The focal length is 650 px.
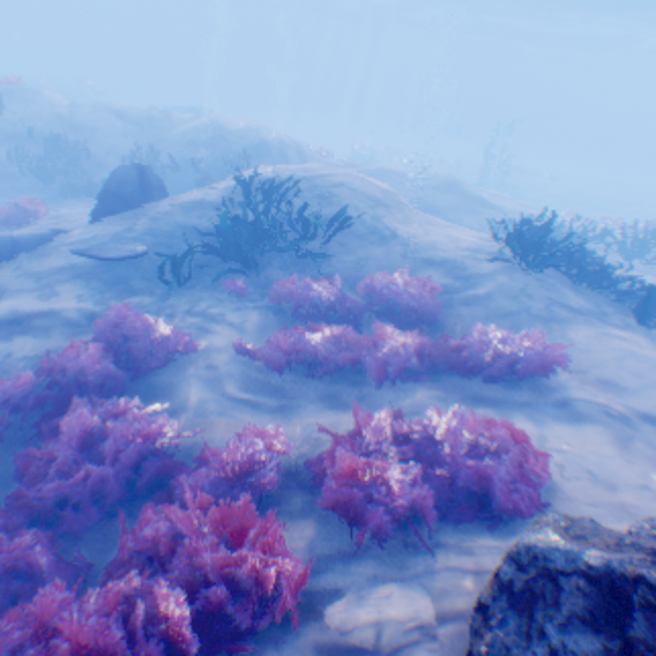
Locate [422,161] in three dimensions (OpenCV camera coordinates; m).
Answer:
(7.22, -13.07, 49.46)

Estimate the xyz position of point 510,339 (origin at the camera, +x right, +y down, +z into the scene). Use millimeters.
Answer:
(2451, 65, 9239)

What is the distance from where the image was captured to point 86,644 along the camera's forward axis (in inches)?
183

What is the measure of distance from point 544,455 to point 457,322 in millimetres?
3634

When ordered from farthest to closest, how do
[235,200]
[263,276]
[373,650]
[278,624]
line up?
[235,200], [263,276], [278,624], [373,650]

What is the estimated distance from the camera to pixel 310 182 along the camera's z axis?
13.2m

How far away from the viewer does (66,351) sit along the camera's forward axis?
8.70 metres

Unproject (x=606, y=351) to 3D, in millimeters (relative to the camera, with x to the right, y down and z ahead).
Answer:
(4063, 239, 10133)

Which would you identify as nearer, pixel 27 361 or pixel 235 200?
pixel 27 361

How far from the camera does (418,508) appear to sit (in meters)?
6.23

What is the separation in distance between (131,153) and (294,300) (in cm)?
1354

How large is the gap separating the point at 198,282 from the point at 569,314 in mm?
6109

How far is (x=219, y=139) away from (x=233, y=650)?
61.2 ft

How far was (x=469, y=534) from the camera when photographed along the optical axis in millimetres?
6058

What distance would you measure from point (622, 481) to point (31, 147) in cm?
2085

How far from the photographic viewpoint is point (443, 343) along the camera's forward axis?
9555 millimetres

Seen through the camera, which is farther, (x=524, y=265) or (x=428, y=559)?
(x=524, y=265)

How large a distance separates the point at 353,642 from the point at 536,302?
7517mm

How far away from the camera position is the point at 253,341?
9621mm

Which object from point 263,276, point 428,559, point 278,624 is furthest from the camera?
point 263,276

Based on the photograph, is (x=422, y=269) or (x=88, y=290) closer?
(x=88, y=290)

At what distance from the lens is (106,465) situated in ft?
22.7

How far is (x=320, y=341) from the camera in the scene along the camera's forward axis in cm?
922
